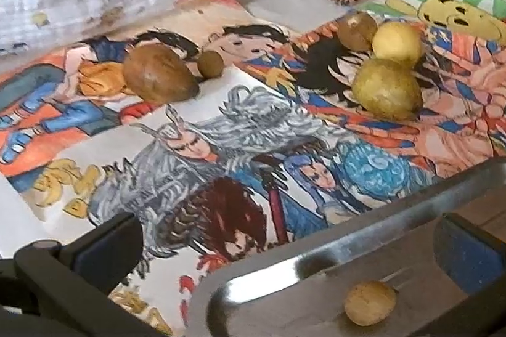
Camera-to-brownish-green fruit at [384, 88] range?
Depth: 39.5 centimeters.
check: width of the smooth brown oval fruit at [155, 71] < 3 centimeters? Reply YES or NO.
NO
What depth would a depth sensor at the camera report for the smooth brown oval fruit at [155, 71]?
37.6 centimeters.
